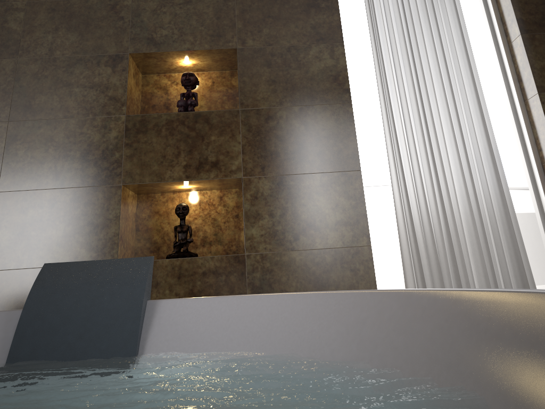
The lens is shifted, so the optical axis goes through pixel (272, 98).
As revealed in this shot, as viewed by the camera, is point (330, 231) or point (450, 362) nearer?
point (450, 362)

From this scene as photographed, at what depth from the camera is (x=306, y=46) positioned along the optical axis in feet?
8.29

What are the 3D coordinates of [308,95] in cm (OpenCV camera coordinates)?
(19, -2, 242)

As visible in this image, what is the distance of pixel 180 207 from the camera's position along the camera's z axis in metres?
2.25

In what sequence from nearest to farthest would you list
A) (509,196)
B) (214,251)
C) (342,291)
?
(342,291)
(509,196)
(214,251)

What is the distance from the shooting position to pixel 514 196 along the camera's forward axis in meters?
2.62

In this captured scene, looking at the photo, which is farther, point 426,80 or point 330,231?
point 426,80

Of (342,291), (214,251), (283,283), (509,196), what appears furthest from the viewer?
(214,251)

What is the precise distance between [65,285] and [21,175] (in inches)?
44.8

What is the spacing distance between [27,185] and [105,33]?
0.87 m

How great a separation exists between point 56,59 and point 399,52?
185 centimetres

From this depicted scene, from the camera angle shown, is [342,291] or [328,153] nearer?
[342,291]

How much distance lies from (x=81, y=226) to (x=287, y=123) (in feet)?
3.61

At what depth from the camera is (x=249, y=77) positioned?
245cm

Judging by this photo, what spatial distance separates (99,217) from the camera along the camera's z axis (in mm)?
2178

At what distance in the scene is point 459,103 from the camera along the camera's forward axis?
7.82 ft

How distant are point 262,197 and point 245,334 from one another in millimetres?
1112

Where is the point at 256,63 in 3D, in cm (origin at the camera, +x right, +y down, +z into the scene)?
(-8, -19, 249)

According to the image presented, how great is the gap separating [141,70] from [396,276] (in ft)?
10.6

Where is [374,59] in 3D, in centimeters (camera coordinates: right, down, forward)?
(54, -21, 246)

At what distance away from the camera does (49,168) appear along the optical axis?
2256 mm

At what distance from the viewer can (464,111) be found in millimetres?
2386

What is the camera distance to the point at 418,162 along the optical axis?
2.24 metres
